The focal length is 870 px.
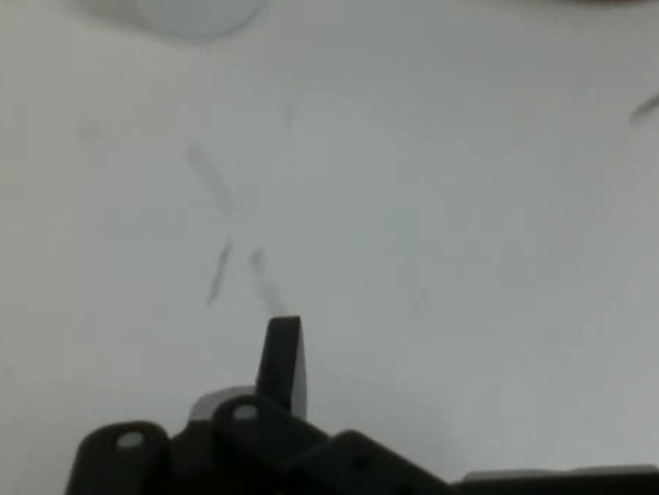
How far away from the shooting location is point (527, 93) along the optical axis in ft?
1.387

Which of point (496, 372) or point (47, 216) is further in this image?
point (47, 216)

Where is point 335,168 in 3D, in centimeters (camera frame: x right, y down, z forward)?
(0.3, -3.8, 42.0)

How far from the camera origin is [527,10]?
0.439 meters

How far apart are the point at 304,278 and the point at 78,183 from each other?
0.408 feet

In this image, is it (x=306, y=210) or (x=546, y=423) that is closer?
(x=546, y=423)

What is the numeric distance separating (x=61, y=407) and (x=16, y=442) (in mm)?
23

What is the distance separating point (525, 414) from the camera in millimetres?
369

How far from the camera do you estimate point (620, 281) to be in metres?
0.386

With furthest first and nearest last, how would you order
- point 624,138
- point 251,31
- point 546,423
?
point 251,31 → point 624,138 → point 546,423

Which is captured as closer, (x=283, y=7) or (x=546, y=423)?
(x=546, y=423)

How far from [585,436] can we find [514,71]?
178 mm

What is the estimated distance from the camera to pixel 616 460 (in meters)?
0.359

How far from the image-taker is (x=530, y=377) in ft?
1.230

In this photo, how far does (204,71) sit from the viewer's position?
0.448 meters

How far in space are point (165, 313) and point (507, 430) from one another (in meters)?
0.161

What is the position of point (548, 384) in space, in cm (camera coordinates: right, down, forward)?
(9.3, 5.8, 37.3)

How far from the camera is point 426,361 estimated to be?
38.2cm

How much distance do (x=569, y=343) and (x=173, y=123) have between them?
0.218 m

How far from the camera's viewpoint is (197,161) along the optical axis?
43.0cm

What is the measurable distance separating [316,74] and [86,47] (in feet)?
0.404

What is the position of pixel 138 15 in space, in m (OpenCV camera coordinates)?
(-0.101, -0.123, 0.465)

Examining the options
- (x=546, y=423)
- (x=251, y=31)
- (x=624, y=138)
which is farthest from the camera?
(x=251, y=31)
